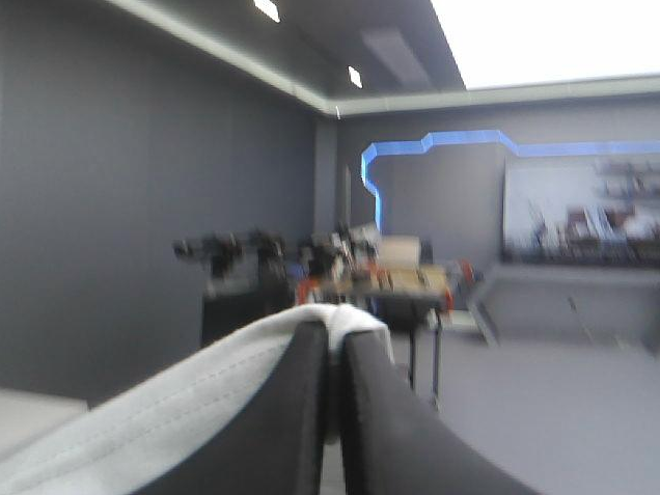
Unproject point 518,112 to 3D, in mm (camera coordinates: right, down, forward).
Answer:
(1881, -1350, 5101)

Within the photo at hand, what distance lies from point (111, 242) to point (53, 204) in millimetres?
430

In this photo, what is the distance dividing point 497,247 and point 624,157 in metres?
1.387

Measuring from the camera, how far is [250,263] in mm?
2967

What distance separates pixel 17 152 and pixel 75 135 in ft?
1.199

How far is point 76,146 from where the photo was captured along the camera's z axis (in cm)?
273.0

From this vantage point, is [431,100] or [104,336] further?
[431,100]

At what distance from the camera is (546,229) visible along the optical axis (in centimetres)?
496.3

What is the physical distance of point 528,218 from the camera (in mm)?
5029

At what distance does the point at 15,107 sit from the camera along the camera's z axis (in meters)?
2.398

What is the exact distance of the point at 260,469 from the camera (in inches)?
2.59

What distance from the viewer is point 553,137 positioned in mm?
4972

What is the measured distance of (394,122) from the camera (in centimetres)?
557.5

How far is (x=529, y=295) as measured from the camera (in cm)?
472.4

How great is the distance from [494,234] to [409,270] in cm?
265.8

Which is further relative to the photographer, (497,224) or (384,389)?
(497,224)

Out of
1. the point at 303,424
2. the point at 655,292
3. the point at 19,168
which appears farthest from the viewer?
the point at 655,292

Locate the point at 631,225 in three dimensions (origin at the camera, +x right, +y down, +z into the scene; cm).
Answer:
(271.9, -20.0, 467.8)

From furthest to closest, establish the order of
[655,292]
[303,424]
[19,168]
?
[655,292]
[19,168]
[303,424]

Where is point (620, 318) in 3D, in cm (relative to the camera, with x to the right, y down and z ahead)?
(249.8, 60.4, 450.6)

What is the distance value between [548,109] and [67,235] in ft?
14.409

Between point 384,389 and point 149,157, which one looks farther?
point 149,157

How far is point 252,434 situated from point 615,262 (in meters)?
5.317
